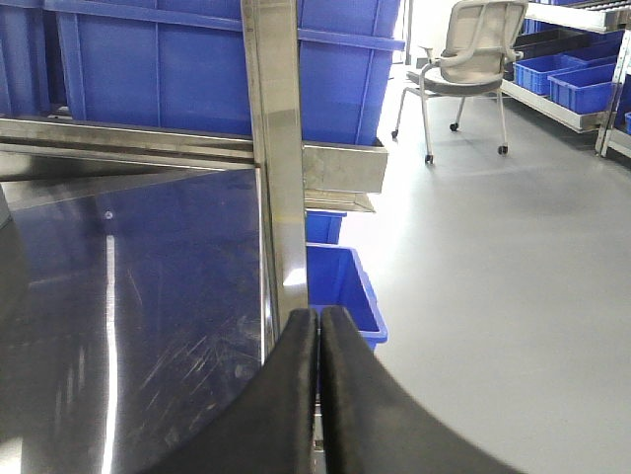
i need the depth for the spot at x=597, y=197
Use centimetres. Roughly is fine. Maybe 241 cm.
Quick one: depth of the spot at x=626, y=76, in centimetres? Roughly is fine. 271 cm, roughly.
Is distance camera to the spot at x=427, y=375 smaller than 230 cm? yes
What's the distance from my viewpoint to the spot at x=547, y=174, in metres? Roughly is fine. Close to 2.68 m.
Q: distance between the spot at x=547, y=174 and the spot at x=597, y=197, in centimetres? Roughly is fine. Best guess: 33 cm.
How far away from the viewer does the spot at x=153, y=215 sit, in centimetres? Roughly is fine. 53 cm or so.
